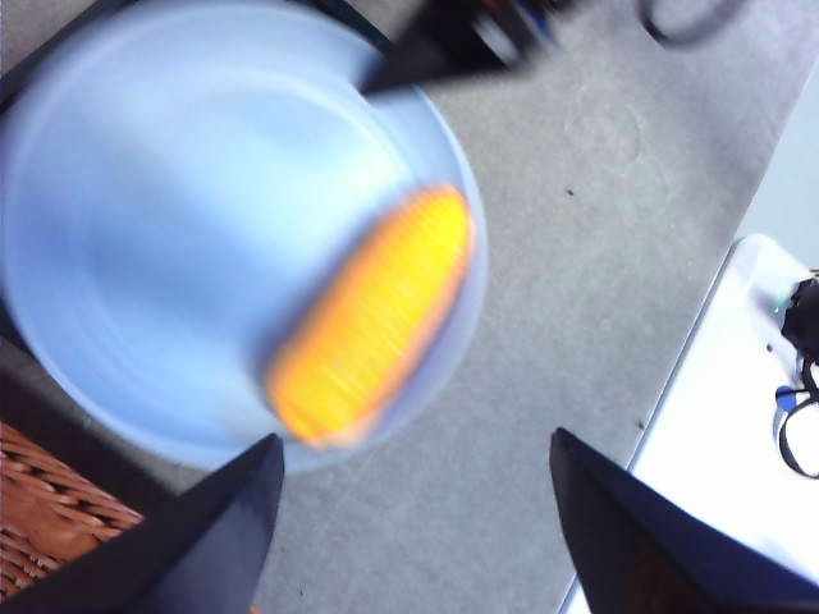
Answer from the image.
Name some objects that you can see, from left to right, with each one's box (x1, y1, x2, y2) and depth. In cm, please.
1. brown wicker basket: [0, 421, 142, 601], 22.8 cm
2. light blue plate: [1, 1, 486, 471], 25.7 cm
3. white table: [630, 235, 819, 582], 39.1 cm

